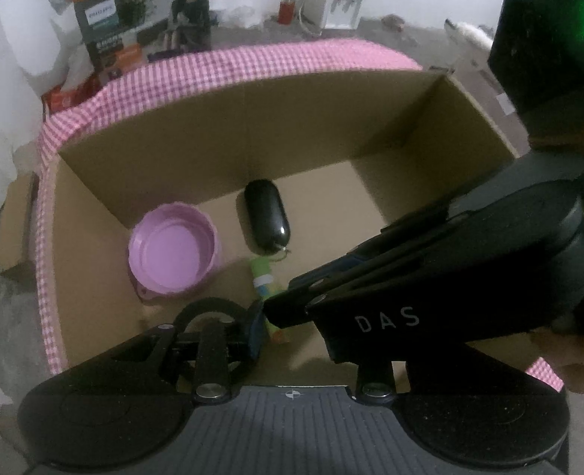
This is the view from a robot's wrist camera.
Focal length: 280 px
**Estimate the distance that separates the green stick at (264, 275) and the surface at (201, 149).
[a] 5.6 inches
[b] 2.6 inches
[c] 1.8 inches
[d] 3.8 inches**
[d] 3.8 inches

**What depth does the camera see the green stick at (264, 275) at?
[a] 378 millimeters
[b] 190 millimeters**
[b] 190 millimeters

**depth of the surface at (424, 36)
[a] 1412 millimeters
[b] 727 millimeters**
[a] 1412 millimeters

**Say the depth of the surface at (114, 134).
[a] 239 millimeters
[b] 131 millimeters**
[b] 131 millimeters

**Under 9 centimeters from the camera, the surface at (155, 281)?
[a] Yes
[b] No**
[b] No

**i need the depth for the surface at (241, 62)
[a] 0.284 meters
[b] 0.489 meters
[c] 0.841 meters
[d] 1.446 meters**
[a] 0.284 meters

